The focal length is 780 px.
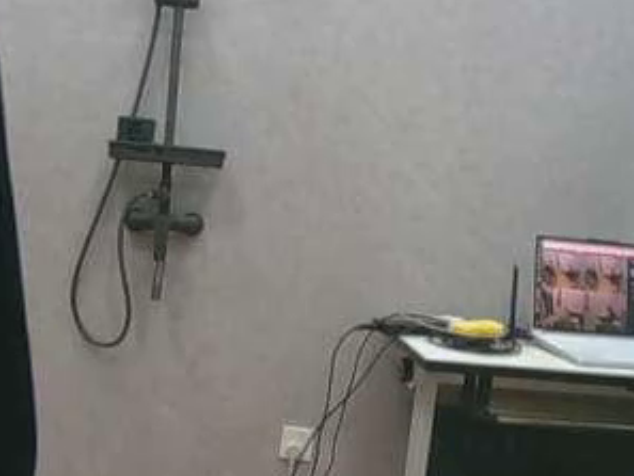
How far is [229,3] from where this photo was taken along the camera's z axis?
5.799 ft

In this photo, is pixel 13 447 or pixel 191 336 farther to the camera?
pixel 191 336

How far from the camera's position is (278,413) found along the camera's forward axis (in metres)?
1.860

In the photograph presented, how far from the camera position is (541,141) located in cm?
189.4

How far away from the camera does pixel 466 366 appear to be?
147.2cm

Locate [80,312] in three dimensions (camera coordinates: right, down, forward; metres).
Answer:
(-0.560, 0.176, 1.775)

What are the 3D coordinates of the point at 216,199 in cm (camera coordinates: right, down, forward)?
(-23.5, -8.6, 179.9)

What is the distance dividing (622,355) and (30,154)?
1.346 metres

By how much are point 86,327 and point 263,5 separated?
0.839 metres

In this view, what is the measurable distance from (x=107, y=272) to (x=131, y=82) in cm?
43.4

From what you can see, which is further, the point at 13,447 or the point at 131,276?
the point at 131,276

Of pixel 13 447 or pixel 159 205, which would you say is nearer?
pixel 13 447

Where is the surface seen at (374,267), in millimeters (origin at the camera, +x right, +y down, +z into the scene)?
(132, 74, 1861)

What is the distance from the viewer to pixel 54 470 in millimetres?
1801

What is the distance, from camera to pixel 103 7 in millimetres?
1723

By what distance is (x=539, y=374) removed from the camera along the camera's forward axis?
1486mm

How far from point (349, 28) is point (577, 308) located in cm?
80.3

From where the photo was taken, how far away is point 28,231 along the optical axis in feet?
5.694

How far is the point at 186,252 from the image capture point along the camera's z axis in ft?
5.904

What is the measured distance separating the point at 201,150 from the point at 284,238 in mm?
290

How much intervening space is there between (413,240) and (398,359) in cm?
28.9
